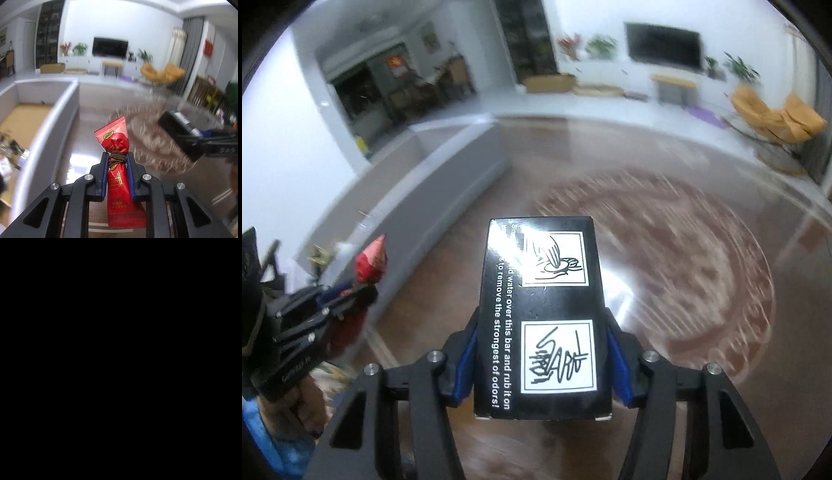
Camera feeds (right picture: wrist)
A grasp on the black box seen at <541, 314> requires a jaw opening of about 0.057 meters.
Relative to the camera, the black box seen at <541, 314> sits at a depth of 0.096 meters.
